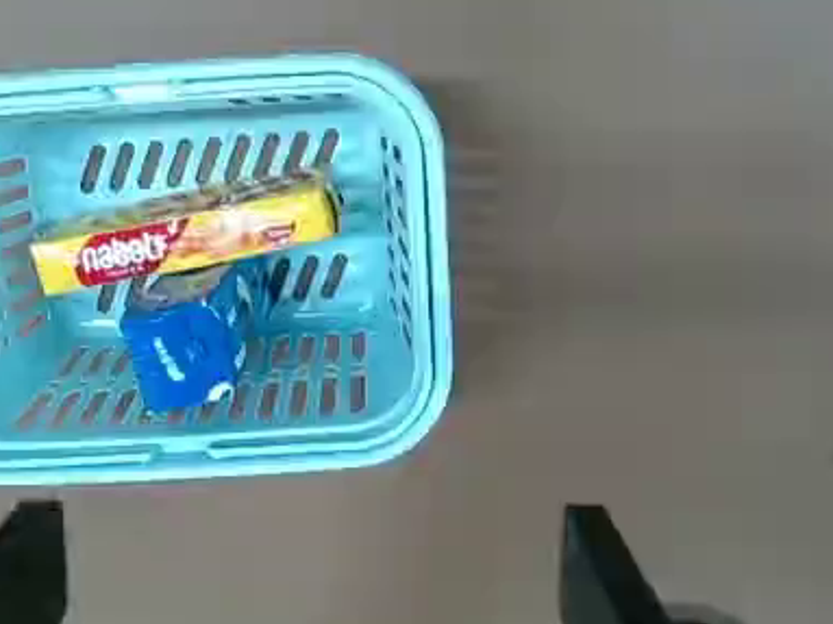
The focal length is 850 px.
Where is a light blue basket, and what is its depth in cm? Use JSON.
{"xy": [14, 383], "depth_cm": 56.6}
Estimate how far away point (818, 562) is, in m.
0.699
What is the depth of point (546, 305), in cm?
65.5
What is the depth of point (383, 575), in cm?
70.5
